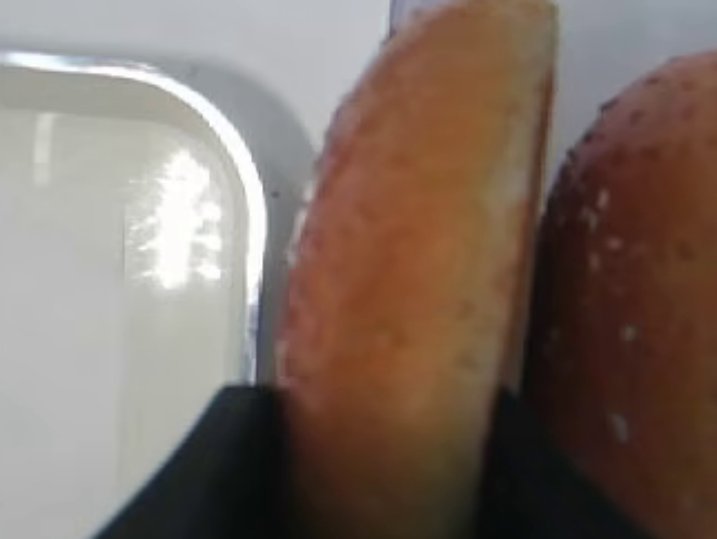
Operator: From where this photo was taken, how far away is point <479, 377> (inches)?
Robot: 4.3 inches
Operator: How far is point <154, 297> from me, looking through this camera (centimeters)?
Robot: 23.2 centimeters
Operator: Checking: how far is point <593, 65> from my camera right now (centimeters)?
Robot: 21.8 centimeters
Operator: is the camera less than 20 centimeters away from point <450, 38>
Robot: Yes
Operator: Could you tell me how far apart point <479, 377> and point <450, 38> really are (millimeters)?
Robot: 39 millimeters
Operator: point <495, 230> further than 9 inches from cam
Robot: No
